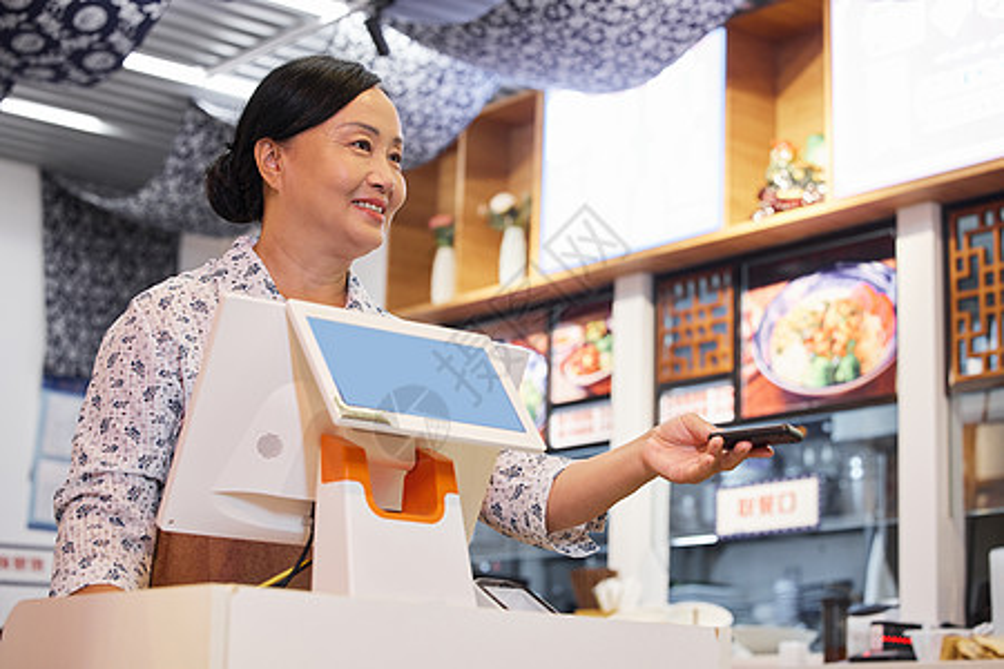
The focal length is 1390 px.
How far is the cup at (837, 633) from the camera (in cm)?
419.1
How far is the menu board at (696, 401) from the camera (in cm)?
493.0
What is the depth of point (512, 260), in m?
5.621
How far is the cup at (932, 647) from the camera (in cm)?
353.9
